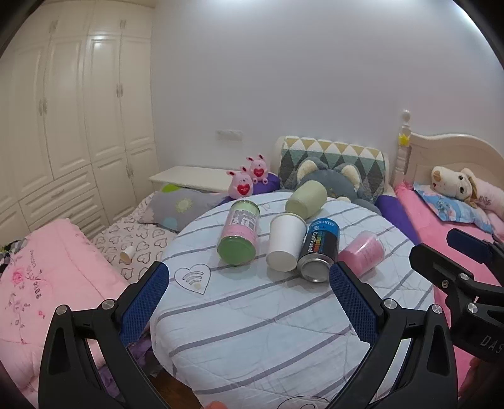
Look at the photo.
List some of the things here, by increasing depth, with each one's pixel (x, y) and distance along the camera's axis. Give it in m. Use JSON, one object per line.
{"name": "pink plastic cup", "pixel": [366, 251], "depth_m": 0.268}
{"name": "black blue can", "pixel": [319, 251], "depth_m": 0.269}
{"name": "pink green can", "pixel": [237, 245], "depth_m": 0.311}
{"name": "white paper cup", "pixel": [288, 231], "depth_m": 0.323}
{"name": "light green cup", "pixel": [310, 198], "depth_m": 0.442}
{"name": "pink pig plush toy", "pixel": [241, 185], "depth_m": 0.845}
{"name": "white paper cup", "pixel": [126, 256], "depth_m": 0.896}
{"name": "gray plush toy", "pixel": [343, 182], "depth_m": 0.927}
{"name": "pink pig plush toy", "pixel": [258, 169], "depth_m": 1.045}
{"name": "gray floral pillow", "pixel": [173, 207], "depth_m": 1.188}

